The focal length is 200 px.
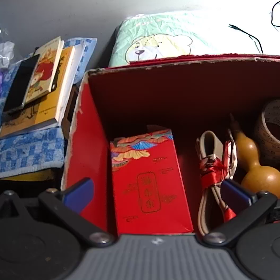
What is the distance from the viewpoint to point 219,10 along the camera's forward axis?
1.542 ft

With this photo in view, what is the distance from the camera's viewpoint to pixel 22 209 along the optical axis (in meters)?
0.074

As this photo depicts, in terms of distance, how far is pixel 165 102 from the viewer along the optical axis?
0.241 meters

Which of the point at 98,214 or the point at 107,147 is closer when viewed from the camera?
the point at 98,214

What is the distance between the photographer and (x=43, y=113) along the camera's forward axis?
1.214 ft

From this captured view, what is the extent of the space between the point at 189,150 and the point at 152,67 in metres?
0.135

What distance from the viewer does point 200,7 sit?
0.477 metres

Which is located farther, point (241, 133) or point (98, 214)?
point (241, 133)

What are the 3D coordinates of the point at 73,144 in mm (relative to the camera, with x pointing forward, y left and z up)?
(167, 59, -4)

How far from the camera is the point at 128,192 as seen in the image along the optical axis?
8.62 inches

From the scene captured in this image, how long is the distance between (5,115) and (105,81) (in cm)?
36.1

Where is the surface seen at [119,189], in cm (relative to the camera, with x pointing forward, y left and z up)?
(22.3, 2.4, -5.6)

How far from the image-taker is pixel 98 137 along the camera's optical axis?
0.231m

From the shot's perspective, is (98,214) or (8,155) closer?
(98,214)

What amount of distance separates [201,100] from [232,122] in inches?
2.38

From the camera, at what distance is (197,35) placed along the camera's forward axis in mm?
416

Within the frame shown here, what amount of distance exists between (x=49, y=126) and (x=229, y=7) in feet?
1.940
